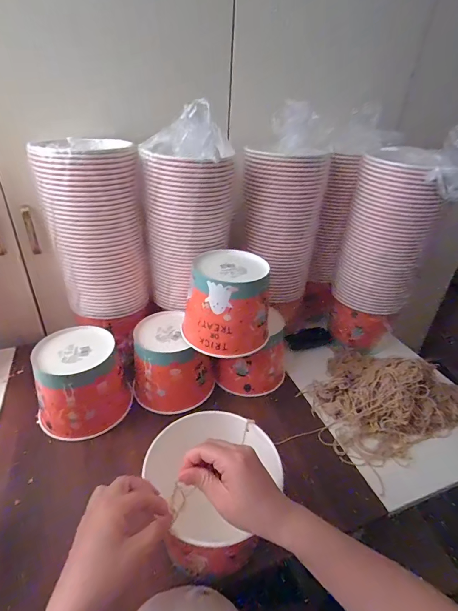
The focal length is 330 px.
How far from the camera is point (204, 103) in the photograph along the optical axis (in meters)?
0.44

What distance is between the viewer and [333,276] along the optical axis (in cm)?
80.2

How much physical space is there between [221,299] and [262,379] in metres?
0.24

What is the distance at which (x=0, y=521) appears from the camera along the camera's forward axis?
1.503 ft

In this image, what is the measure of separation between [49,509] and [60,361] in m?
0.21

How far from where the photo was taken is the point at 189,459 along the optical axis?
327 mm

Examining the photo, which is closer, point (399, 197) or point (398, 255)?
point (399, 197)

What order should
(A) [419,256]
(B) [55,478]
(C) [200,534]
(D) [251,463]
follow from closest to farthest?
(D) [251,463] < (C) [200,534] < (B) [55,478] < (A) [419,256]

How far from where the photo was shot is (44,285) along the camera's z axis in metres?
0.82

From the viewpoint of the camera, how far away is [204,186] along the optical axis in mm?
553

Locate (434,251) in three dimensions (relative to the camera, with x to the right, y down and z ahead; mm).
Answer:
(407, -107, 656)

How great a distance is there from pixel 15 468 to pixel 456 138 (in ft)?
2.82

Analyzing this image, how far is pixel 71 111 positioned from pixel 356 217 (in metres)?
0.71

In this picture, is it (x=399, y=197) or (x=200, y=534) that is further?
(x=399, y=197)

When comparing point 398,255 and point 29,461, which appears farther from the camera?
point 398,255

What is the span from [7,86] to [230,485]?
2.978 ft

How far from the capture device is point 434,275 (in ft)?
2.24

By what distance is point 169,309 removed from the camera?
2.292 ft

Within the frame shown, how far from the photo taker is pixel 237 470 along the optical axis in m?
0.31

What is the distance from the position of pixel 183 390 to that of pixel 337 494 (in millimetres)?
316

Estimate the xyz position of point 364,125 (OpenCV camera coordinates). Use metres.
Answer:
(0.289, -0.384, 0.705)

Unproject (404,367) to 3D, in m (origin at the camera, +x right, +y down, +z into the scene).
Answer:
(0.348, 0.123, 0.658)

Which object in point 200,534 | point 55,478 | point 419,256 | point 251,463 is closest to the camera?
point 251,463
